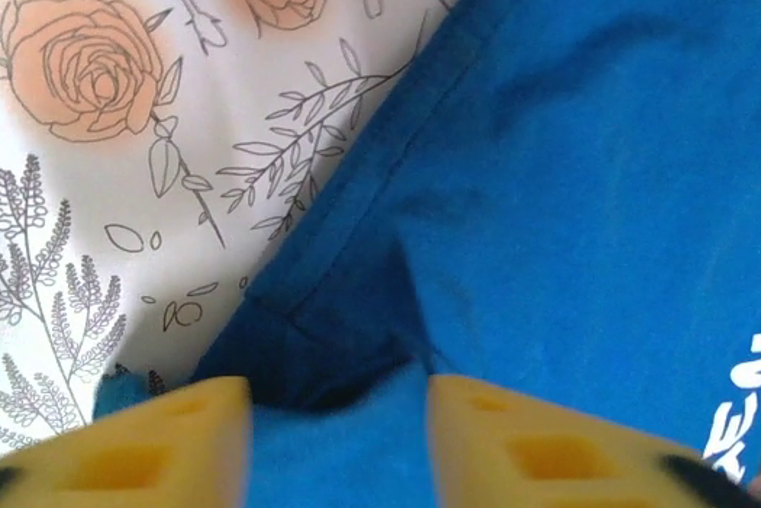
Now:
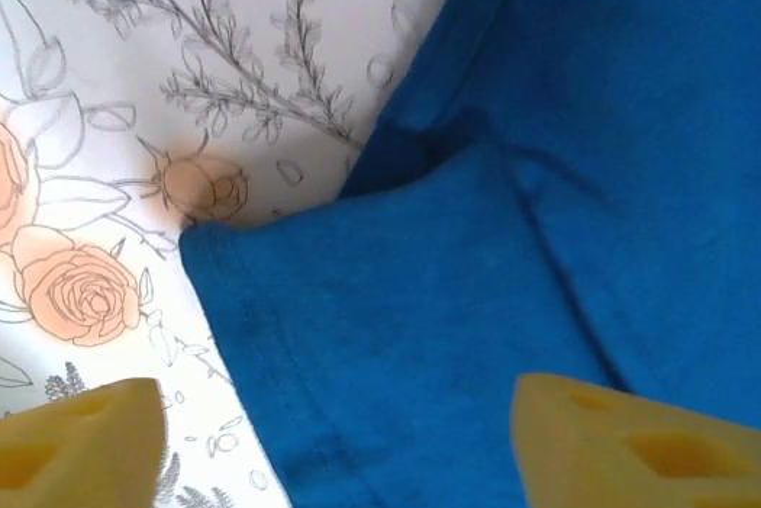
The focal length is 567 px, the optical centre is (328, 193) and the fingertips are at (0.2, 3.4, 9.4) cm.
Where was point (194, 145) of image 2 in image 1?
out of view
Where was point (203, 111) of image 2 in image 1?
out of view
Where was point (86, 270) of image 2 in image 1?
[106, 35]
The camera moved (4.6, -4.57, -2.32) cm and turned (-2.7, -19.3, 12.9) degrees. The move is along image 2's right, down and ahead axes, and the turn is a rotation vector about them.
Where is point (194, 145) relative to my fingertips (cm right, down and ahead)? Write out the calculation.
Same point in image 1: out of view, so can't triangulate
Depth ~ 12.6 cm
Right of the camera = (x - centre x) * depth / focal length = (194 - 328) * 12.6 / 567 = -3.0 cm
Down from the camera = (y - centre y) * depth / focal length = (145 - 193) * 12.6 / 567 = -1.1 cm
Offset = (right, down, depth) - fingertips = (-3.0, -1.1, 12.6) - (0.2, 3.4, 9.4) = (-3.2, -4.5, 3.2) cm
Between the fingers? no
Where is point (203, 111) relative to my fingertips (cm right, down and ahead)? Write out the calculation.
Same point in image 1: out of view, so can't triangulate
Depth ~ 12.3 cm
Right of the camera = (x - centre x) * depth / focal length = (203 - 328) * 12.3 / 567 = -2.7 cm
Down from the camera = (y - centre y) * depth / focal length = (111 - 193) * 12.3 / 567 = -1.8 cm
Offset = (right, down, depth) - fingertips = (-2.7, -1.8, 12.3) - (0.2, 3.4, 9.4) = (-2.9, -5.2, 2.9) cm
Between the fingers? no
